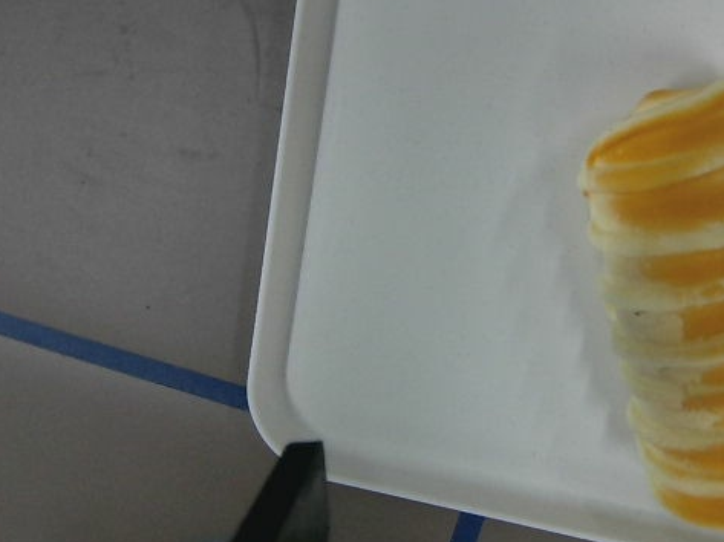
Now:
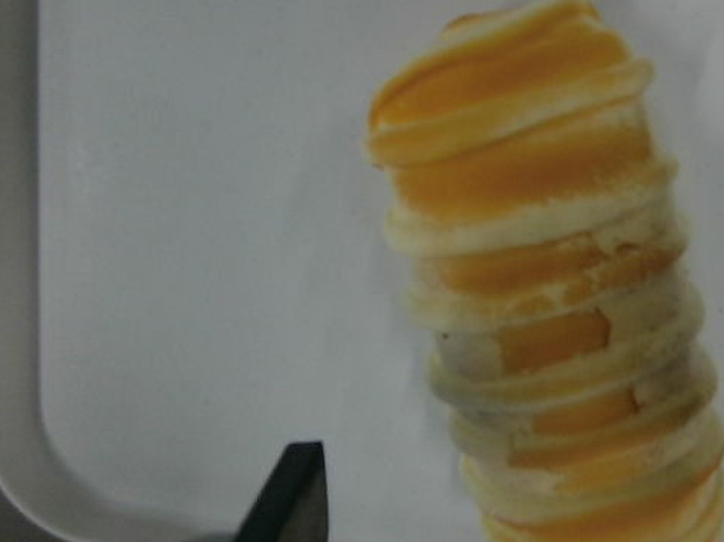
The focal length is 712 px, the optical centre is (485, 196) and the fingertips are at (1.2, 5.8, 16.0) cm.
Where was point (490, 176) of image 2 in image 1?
[686, 202]
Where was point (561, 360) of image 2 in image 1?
out of view
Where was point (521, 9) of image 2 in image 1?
[706, 89]
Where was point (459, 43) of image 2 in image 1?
[667, 112]
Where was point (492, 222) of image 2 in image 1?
[686, 233]
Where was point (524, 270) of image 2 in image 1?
[706, 266]
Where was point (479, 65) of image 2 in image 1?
[680, 126]
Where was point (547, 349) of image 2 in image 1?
[716, 323]
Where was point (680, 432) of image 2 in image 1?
out of view
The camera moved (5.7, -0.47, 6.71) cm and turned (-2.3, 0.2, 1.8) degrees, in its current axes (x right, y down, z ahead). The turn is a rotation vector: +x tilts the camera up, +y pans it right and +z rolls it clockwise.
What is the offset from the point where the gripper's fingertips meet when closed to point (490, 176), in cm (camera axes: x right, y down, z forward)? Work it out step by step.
In image 1: (686, 202)
Lens distortion: small
Corrected for the turn = (686, 202) rotated by (2.3, -0.2, -1.8) degrees = (683, 167)
Disparity in x = 683 - 490 = 193 px
Pixels from centre = 683 - 485 = 198 px
Depth = (focal length * move right - pixels from centre * move ahead) / disparity = (712 * 5.7 - 198 * 6.71) / 193 = (4058.4 - 1328.58) / 193 = 2729.82 / 193 = 14.1 cm
Right of the camera = (x - centre x) * depth / focal length = (490 - 485) * 14.1 / 712 = 0.1 cm
Down from the camera = (y - centre y) * depth / focal length = (176 - 196) * 14.1 / 712 = -0.4 cm
From the fingertips = (right, down, depth) - fingertips = (0.1, -0.4, 14.1) - (1.2, 5.8, 16.0) = (-1.1, -6.2, -1.9) cm
If I closed now, would that point be between the fingertips? no
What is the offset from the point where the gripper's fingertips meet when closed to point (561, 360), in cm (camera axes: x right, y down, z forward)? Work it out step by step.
In image 1: out of view, so can't triangulate
Estimated depth: about 14.9 cm
Right of the camera = (x - centre x) * depth / focal length = (561 - 485) * 14.9 / 712 = 1.6 cm
Down from the camera = (y - centre y) * depth / focal length = (360 - 196) * 14.9 / 712 = 3.4 cm
From the fingertips = (right, down, depth) - fingertips = (1.6, 3.4, 14.9) - (1.2, 5.8, 16.0) = (0.4, -2.4, -1.1) cm
If I closed now, would that point be between the fingertips? no
